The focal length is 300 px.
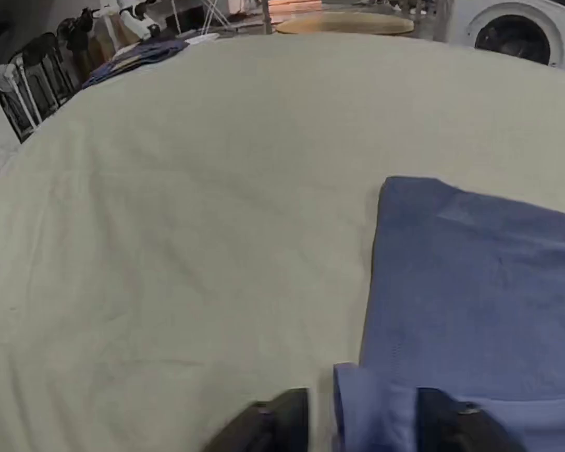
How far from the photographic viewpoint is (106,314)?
0.198 m

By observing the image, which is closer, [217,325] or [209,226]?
[217,325]

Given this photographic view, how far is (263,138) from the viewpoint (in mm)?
309

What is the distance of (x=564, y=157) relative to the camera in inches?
9.37

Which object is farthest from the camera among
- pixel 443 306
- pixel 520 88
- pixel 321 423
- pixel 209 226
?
pixel 520 88

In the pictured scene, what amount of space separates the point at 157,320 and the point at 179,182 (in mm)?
138

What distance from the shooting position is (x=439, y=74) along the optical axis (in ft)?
1.351

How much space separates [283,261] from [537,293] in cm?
18.3

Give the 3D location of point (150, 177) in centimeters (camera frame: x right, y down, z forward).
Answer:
(-13.9, -5.2, 29.5)

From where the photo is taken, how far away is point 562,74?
45.5cm

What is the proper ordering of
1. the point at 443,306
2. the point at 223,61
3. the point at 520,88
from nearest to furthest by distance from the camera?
the point at 443,306
the point at 520,88
the point at 223,61

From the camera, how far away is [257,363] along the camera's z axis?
0.522 feet

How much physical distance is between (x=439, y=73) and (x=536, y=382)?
1.584ft

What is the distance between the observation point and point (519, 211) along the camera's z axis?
0.625ft

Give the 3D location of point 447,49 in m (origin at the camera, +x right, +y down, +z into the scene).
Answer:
(0.345, -0.421, 0.533)

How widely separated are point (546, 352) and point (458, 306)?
0.070 meters

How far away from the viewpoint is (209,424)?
141 millimetres

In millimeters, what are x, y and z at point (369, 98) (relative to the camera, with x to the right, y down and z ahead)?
(104, -168, 353)

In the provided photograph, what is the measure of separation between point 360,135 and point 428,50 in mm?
432

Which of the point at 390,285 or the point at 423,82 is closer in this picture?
the point at 390,285

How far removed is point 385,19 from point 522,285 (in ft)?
5.505

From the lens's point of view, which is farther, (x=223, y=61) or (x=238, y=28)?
(x=238, y=28)

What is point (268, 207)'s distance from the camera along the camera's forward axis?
0.780ft
